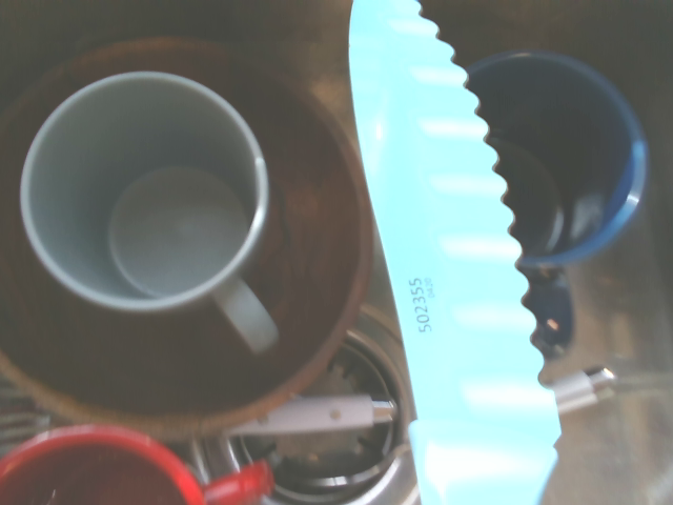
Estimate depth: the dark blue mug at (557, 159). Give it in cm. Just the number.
33.0
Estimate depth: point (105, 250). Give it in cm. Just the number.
30.7
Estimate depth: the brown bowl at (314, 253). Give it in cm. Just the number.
32.6
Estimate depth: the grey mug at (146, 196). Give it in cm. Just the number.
32.7
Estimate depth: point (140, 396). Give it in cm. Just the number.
30.2
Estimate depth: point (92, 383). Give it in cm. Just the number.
29.4
